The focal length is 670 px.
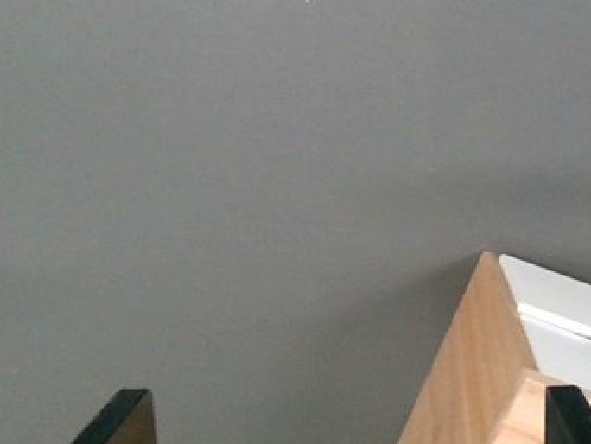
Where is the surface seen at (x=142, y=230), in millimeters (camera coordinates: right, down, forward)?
(-130, 7, 606)

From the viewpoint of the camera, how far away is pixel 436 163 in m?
0.545

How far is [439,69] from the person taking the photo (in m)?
0.522

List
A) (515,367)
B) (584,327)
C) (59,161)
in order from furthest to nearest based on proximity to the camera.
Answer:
(59,161)
(584,327)
(515,367)

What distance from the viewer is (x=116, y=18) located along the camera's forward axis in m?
0.552

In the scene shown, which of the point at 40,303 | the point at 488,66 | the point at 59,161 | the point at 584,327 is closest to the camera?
the point at 584,327

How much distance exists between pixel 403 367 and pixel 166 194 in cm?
25.8

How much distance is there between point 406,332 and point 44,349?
1.092 ft

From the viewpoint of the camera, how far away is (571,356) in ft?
1.336

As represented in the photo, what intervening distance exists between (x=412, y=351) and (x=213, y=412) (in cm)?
19.5

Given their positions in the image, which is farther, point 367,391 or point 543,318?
point 367,391

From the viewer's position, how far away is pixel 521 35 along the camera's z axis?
50.3 centimetres

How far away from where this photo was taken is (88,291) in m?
0.633

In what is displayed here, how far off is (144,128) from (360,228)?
0.652 feet

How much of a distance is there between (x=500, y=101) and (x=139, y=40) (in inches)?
11.66

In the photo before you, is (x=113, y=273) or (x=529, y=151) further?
(x=113, y=273)

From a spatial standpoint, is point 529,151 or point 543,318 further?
point 529,151

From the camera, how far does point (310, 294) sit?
1.966 feet

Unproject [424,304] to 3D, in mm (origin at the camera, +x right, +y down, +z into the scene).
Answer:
(114, 73, 585)

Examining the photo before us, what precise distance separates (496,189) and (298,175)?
0.167 m

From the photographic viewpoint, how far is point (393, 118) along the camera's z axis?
0.540 metres

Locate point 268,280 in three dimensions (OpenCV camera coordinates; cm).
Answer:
(-2.2, 5.1, 60.1)

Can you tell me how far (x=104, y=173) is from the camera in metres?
0.595
